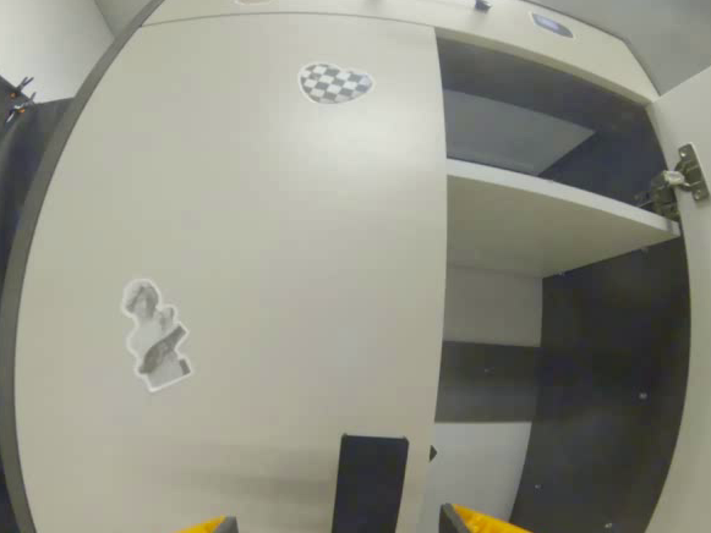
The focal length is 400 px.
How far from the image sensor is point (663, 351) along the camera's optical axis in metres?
0.12

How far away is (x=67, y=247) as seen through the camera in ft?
0.28

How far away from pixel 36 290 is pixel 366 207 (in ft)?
0.30

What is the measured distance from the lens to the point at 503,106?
0.545 feet

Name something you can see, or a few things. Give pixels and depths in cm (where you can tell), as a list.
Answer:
- metal hinge [681,182]
- checkered heart [335,83]: 10.4 cm
- light shelf [546,220]
- figure sticker [156,334]: 8.1 cm

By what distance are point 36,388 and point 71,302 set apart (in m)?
0.03

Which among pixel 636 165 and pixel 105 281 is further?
pixel 636 165

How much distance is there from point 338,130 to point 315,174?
0.02 meters

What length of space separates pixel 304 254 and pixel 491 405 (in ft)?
0.59

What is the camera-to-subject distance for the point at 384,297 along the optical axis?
0.293ft

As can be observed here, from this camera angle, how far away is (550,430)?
186 mm

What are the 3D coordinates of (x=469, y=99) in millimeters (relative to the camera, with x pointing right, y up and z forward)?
(54, 92, 165)

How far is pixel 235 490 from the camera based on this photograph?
7.4cm

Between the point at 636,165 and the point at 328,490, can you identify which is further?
the point at 636,165

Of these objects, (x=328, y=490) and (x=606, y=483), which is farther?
(x=606, y=483)

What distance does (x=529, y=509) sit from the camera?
0.587 feet

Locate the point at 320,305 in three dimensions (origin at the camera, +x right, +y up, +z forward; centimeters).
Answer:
(-0.8, -1.0, 8.7)

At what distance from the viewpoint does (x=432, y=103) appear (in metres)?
0.11
